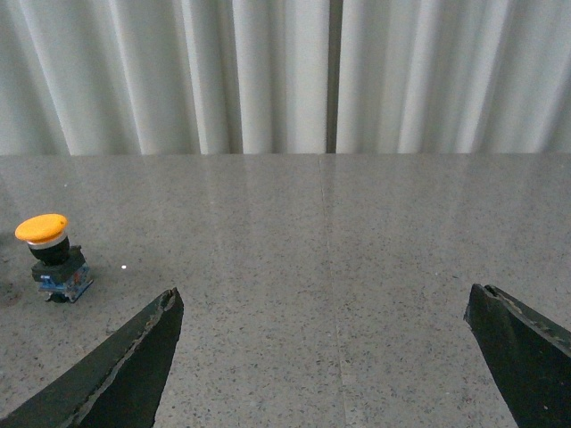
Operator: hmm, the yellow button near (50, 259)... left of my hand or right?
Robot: Left.
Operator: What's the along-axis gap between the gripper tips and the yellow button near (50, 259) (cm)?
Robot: 17.1 centimeters.
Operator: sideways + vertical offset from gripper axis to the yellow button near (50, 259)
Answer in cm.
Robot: 21.4 centimeters left; 11.5 centimeters down.
